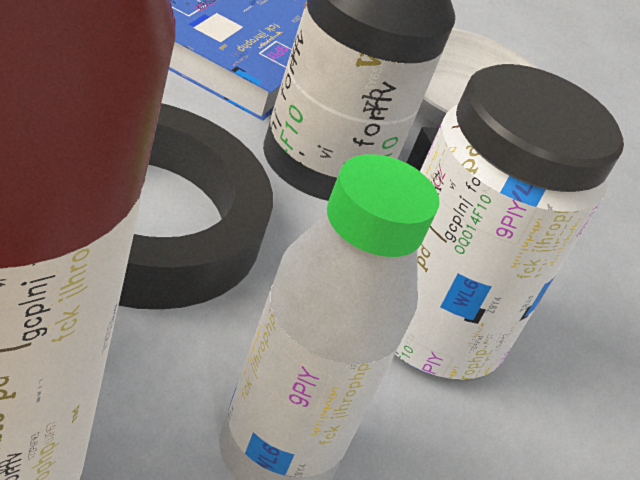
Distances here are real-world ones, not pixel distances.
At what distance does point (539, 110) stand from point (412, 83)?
98 mm

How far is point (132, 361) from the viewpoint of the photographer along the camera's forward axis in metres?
0.369

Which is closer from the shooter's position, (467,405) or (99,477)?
(99,477)

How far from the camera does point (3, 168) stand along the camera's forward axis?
0.548 ft

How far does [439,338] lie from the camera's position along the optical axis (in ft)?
1.272

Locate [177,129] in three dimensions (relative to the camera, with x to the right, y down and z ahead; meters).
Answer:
(-0.064, -0.050, 0.443)

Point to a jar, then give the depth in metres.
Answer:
[504,212], 0.346 metres

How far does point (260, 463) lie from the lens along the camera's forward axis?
1.089 ft

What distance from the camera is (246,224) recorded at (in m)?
0.409

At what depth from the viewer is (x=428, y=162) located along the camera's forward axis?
0.371m

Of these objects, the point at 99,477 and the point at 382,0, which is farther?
the point at 382,0

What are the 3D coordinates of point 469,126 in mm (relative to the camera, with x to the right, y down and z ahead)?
(53, -40, 346)

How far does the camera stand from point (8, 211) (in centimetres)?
17.4

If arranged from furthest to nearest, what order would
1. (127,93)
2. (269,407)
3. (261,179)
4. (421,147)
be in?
(421,147), (261,179), (269,407), (127,93)

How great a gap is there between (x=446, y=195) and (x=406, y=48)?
0.093 metres

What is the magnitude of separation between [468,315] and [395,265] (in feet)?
0.343

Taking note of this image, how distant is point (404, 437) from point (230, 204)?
12.7 centimetres

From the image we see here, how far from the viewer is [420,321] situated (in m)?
0.387
